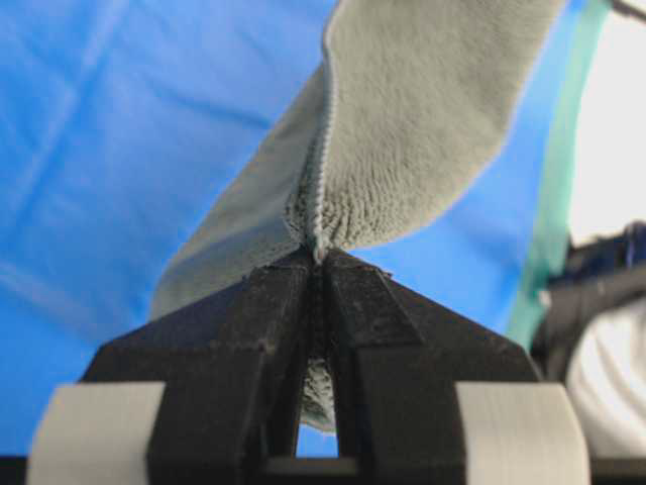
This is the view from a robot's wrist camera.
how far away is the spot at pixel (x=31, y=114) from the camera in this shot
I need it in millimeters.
About 593 mm.
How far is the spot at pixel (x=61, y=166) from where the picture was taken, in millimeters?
About 607 mm.
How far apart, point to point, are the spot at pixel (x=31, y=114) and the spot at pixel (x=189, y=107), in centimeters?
About 14.6 cm.
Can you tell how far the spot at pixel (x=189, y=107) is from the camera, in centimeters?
About 64.2 cm.
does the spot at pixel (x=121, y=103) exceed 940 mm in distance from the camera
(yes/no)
No.
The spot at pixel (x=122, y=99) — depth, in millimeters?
About 629 mm.
